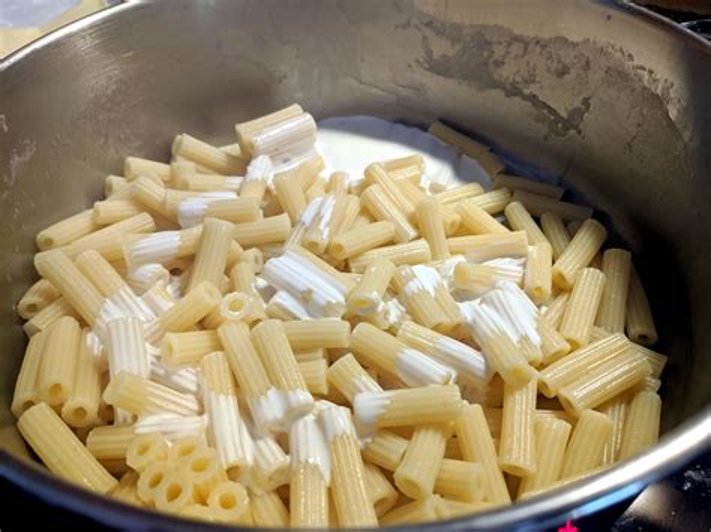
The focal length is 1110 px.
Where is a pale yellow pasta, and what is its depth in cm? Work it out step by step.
Location: (347, 469)
Opposite edges: (333, 406), (359, 525)
Apparent size = √((359 − 333)² + (525 − 406)²) = 122 px
Physical size ≈ 4.4 cm
Depth = focal length × physical size / apparent size = 1110 × 4.4 / 122 = 40.0 cm
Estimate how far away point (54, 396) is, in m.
0.44
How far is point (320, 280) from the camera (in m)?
0.48
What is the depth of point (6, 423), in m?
0.45
